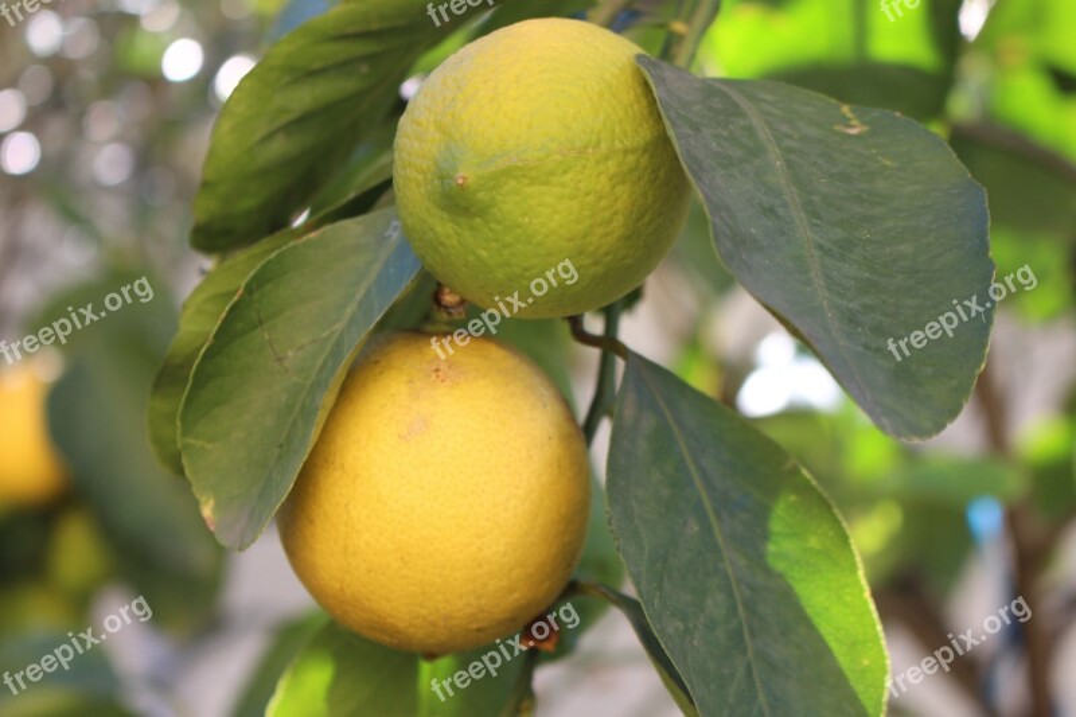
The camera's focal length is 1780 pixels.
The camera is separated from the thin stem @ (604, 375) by 44.7cm.
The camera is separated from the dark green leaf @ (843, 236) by 35.6cm.
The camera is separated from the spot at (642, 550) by 37.8cm.
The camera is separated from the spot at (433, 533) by 39.1cm.
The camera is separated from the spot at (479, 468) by 39.4cm.
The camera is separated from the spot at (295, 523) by 41.0cm.
